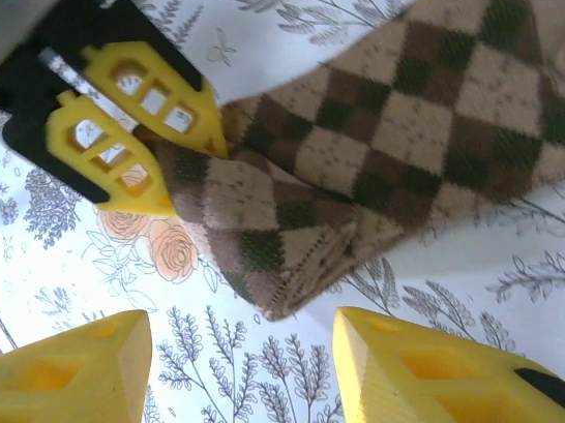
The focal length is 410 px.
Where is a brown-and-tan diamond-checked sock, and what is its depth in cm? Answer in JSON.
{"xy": [433, 123], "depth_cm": 13.6}
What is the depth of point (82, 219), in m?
0.228
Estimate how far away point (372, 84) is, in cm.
15.0
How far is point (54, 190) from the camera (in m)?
0.244
